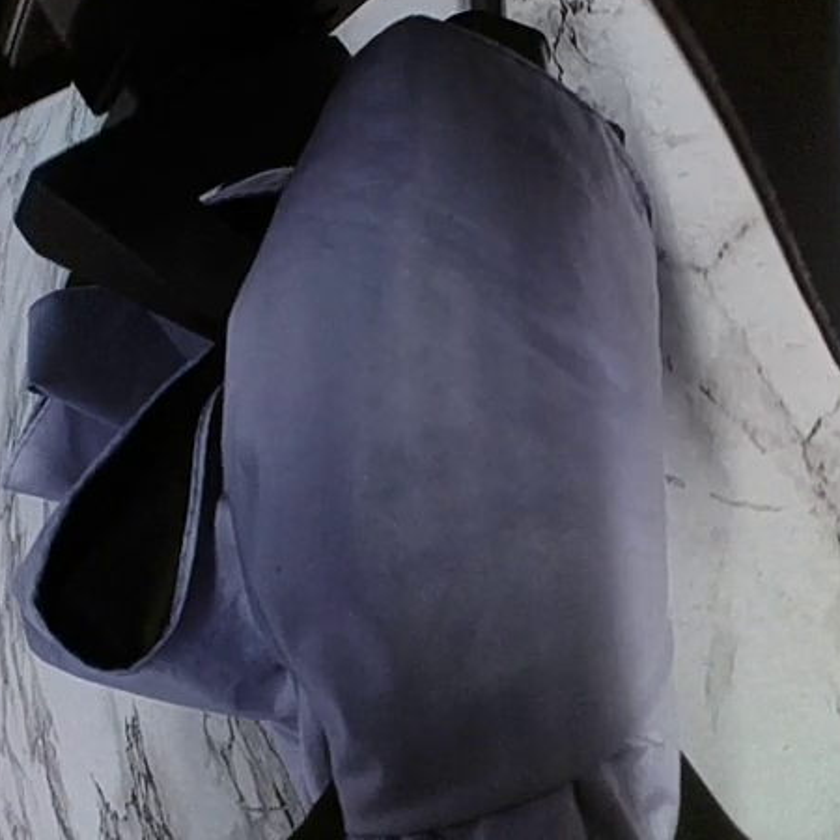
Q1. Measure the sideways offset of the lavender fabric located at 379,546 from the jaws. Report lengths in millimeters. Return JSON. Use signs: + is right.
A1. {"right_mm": -13}

